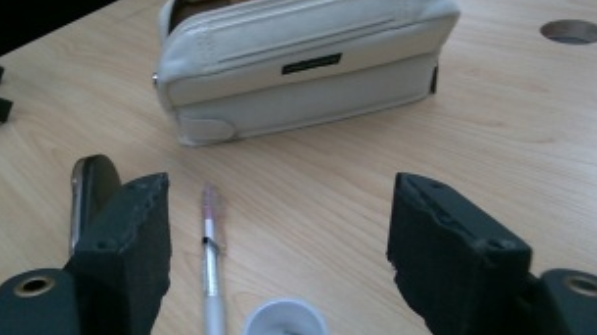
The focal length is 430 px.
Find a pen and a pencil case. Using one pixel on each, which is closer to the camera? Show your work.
Pen: at (210, 200), depth: about 29.0 cm
Pencil case: at (306, 36), depth: about 26.1 cm
Compare the depths: 26.1 < 29.0
Closer: pencil case
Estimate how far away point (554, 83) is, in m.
0.336
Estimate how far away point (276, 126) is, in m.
0.337
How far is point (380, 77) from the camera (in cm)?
31.7
